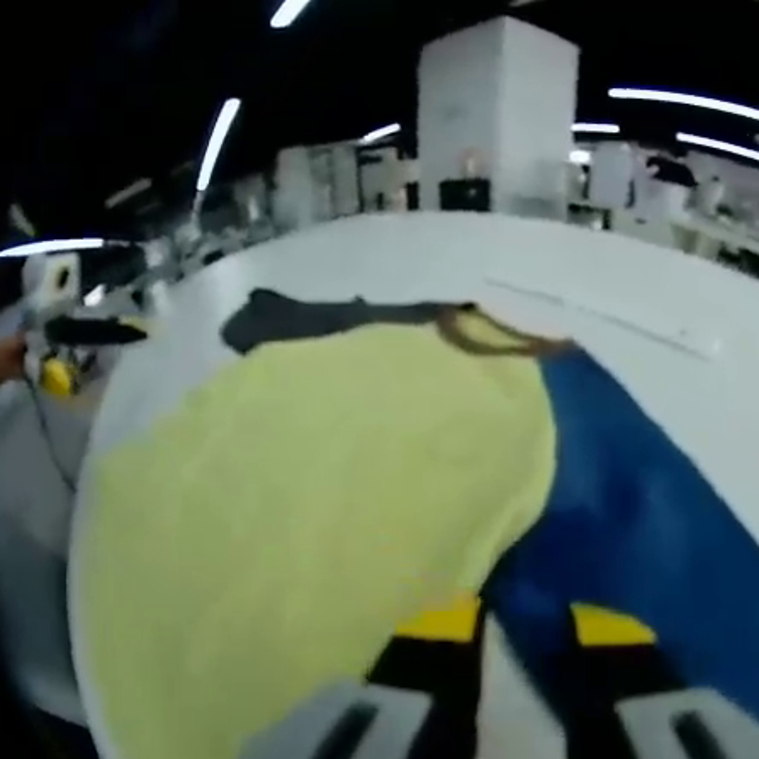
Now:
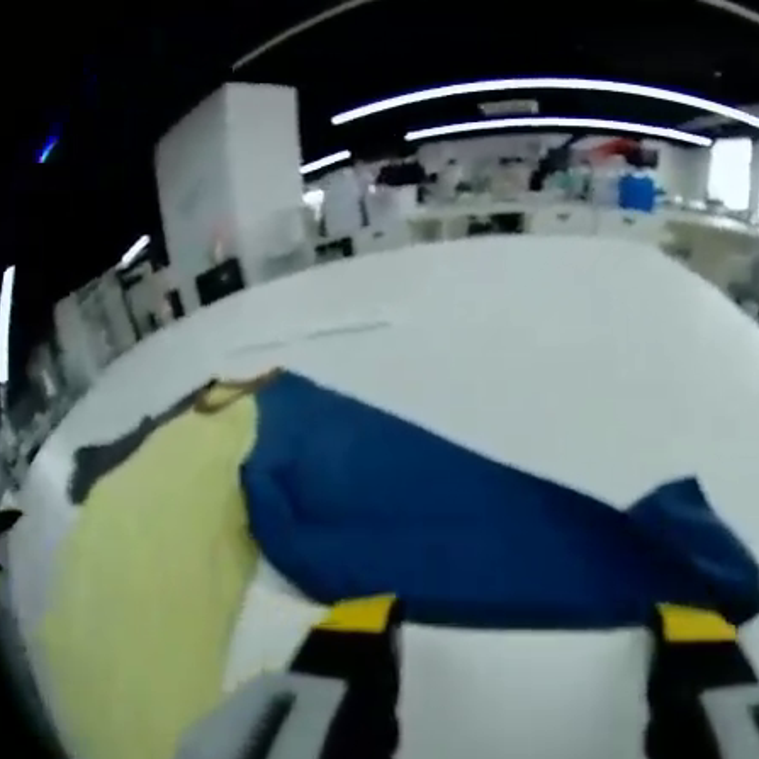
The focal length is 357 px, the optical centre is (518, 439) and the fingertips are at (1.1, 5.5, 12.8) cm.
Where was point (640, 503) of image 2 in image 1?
out of view
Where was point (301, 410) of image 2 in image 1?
[601, 413]
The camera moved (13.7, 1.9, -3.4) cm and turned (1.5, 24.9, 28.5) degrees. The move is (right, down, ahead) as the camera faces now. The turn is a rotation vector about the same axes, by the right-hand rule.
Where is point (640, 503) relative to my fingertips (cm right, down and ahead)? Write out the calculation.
Match in image 1: out of view, so can't triangulate
Depth ≈ 15.6 cm
Right of the camera ≈ 5.7 cm
Down from the camera ≈ 2.9 cm
From the fingertips = (right, down, depth) - fingertips = (5.7, 2.9, 15.6) - (1.1, 5.5, 12.8) = (4.6, -2.6, 2.8) cm
Between the fingers? no
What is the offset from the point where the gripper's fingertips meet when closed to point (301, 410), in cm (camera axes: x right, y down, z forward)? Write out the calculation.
Match in image 1: (601, 413)
Lens distortion: too large to triangulate
Depth ≈ 24.8 cm
Right of the camera ≈ -17.4 cm
Down from the camera ≈ -2.4 cm
From the fingertips = (right, down, depth) - fingertips = (-17.4, -2.4, 24.8) - (1.1, 5.5, 12.8) = (-18.5, -7.9, 12.0) cm
Between the fingers? no
